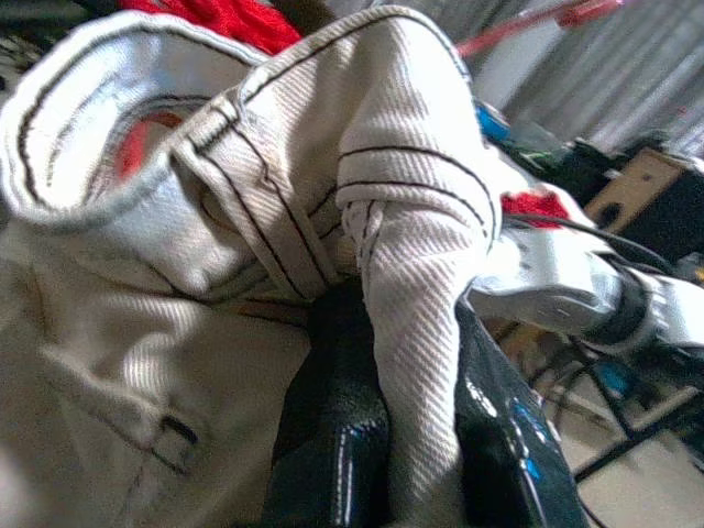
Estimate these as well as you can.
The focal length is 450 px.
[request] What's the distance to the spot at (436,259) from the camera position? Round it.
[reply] 6 centimeters
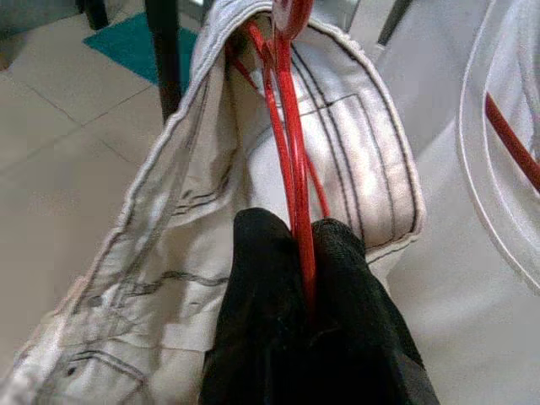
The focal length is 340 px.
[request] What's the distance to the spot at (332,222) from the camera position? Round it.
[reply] 9 centimeters
